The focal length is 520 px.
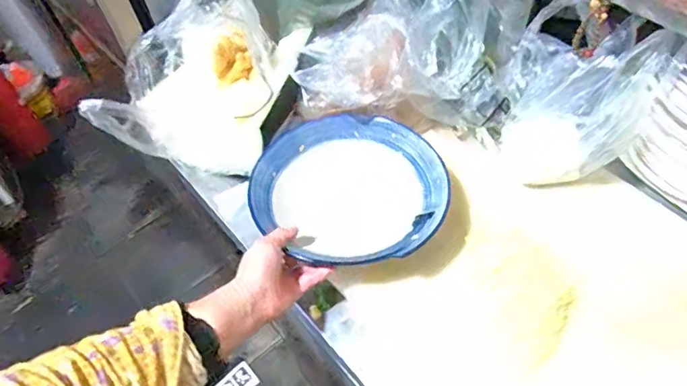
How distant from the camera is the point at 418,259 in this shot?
669 mm

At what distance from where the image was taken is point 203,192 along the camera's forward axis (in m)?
0.77

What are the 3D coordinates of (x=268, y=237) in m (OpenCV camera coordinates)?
(-0.084, 0.050, 0.584)

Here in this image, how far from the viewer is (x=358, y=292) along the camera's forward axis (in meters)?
0.65

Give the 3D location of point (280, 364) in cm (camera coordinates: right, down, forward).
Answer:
(-16.9, 45.9, 139.7)

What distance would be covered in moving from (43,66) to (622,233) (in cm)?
188.6

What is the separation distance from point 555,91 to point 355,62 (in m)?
0.27

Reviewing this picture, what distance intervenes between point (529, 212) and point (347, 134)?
266mm

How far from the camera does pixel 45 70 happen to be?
1862mm

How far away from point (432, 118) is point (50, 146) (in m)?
1.35

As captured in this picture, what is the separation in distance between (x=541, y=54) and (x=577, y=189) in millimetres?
200

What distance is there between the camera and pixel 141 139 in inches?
25.56

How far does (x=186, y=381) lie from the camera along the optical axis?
17.11 inches

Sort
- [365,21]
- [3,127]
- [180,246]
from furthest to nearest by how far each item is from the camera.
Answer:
[180,246], [3,127], [365,21]

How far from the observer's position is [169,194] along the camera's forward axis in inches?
68.86

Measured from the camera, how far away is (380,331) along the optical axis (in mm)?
637

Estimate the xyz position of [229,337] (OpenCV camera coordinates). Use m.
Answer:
(-0.109, 0.139, 0.499)

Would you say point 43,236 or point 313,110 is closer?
point 313,110

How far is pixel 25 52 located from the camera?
174.5cm

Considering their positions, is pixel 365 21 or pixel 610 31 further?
pixel 365 21

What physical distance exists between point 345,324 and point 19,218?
4.332ft

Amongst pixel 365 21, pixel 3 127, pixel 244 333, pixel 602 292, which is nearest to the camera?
pixel 244 333

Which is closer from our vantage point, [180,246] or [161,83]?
[161,83]
